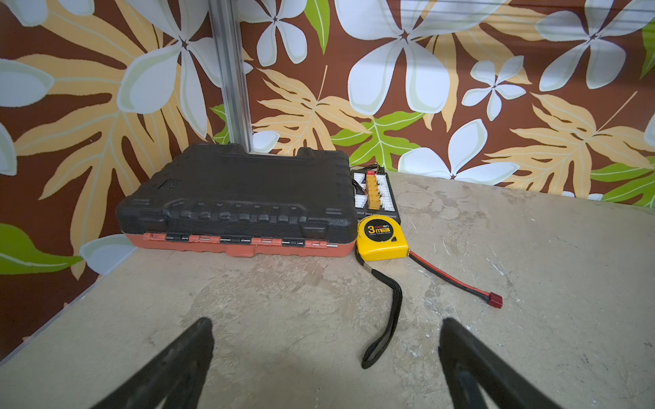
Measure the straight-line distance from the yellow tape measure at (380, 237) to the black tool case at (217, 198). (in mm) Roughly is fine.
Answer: 195 millimeters
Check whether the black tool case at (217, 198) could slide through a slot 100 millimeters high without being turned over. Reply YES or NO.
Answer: YES
